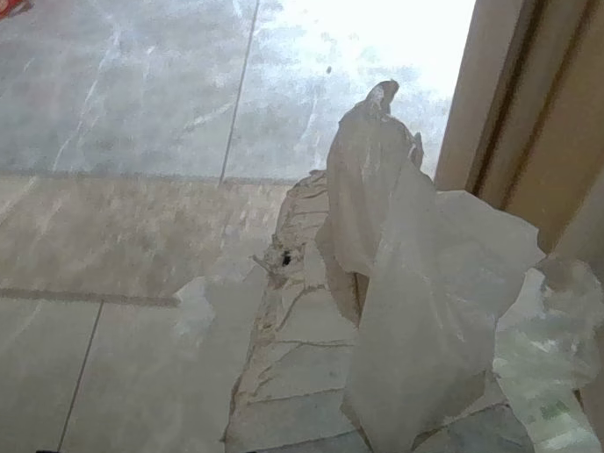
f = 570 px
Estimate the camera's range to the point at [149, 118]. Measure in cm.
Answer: about 110.9 centimeters
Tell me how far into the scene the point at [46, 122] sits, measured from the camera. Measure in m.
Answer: about 1.117 meters
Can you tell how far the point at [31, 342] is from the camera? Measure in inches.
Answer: about 33.8 inches
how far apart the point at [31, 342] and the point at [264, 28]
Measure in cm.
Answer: about 79.6 centimeters
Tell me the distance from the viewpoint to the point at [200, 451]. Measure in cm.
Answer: about 76.0 centimeters
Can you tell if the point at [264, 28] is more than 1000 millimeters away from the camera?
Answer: yes
